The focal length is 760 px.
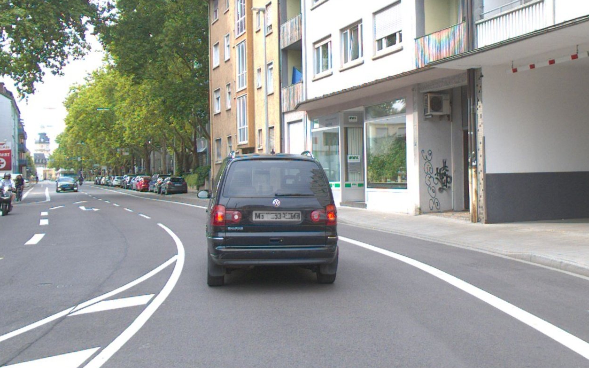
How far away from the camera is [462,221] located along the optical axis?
19.9m

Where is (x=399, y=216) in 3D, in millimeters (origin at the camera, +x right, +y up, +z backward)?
(3175, -943, -22818)

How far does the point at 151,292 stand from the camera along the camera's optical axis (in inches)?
391

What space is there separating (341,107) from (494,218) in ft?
34.3

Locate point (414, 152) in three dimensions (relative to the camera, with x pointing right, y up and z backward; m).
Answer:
(3.62, 0.92, -22.70)

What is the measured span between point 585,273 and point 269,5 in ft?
91.5

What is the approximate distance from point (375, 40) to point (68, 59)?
1794 inches

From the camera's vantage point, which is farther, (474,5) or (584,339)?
(474,5)

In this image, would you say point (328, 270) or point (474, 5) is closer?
point (328, 270)

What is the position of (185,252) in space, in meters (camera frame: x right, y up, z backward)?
(-2.14, -1.28, -15.18)

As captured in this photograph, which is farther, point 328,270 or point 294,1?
point 294,1

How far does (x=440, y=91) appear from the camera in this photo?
70.7 feet

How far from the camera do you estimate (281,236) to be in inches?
363

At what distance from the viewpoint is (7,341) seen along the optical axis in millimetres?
7220

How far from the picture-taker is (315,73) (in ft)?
103

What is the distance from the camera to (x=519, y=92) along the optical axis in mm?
19217

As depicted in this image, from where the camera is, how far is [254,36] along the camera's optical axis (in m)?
39.5

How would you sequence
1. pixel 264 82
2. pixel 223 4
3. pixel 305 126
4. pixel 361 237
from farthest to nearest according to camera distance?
1. pixel 223 4
2. pixel 264 82
3. pixel 305 126
4. pixel 361 237

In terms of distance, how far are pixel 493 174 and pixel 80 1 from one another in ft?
146

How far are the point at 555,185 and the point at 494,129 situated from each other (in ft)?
7.57

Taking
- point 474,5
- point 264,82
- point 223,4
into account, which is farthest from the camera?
point 223,4

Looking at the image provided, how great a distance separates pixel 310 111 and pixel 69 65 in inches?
1584

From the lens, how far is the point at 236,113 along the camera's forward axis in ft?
143
